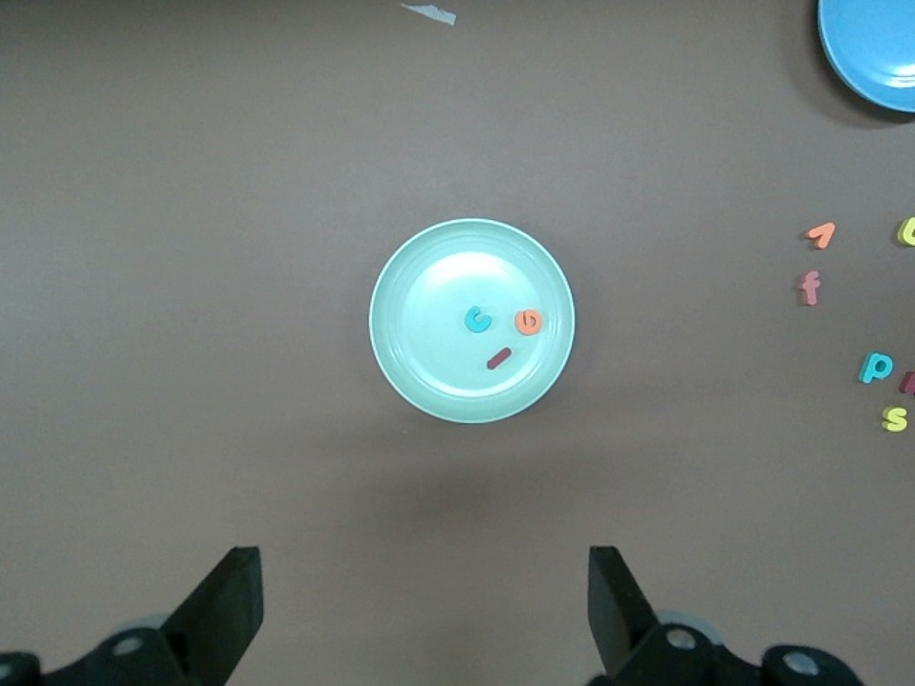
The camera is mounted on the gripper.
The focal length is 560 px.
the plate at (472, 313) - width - 0.196 metres
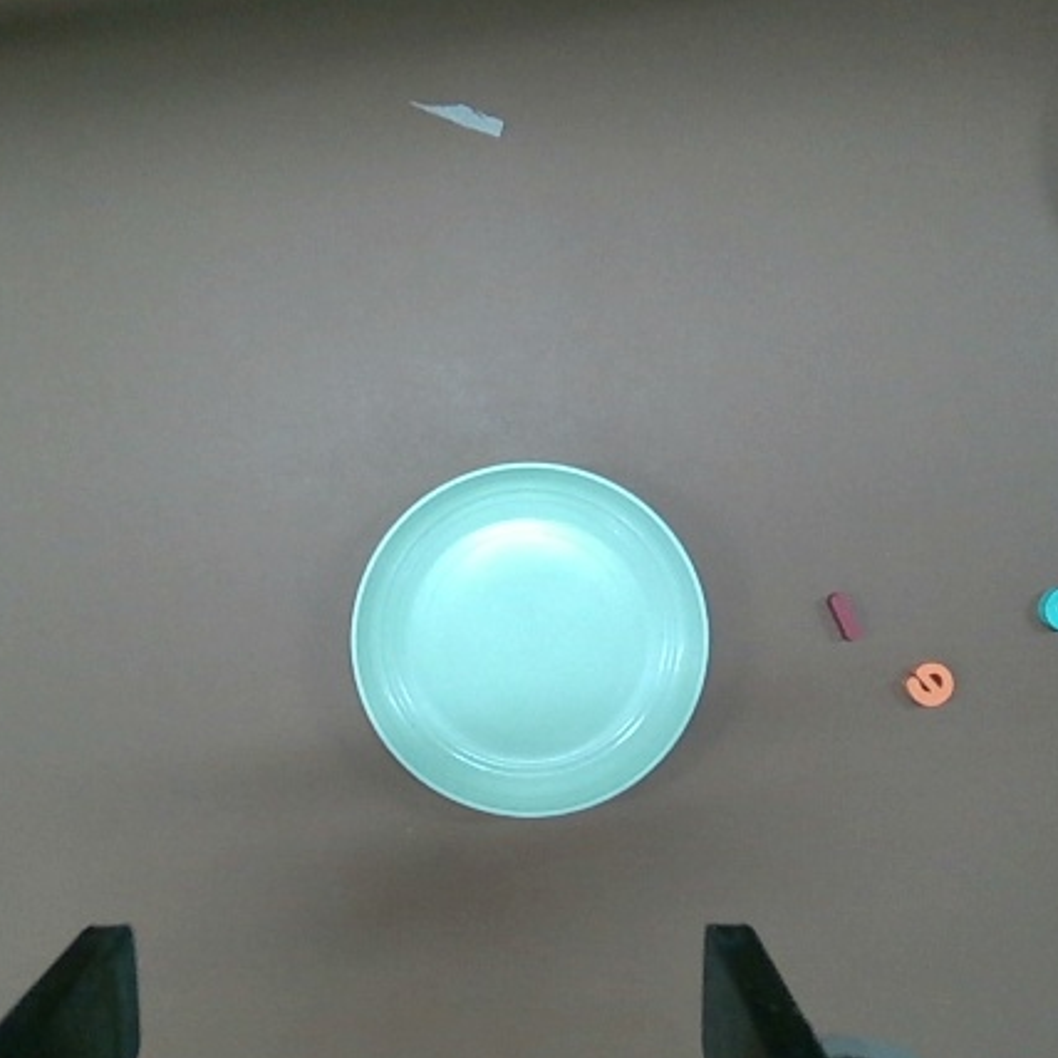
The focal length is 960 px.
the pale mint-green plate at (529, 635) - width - 0.196 metres
